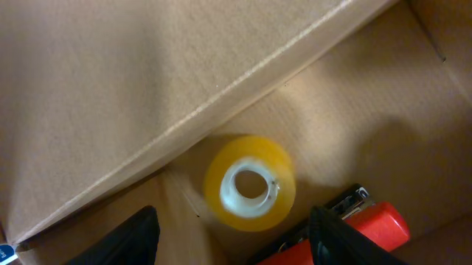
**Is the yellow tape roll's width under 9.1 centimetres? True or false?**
True

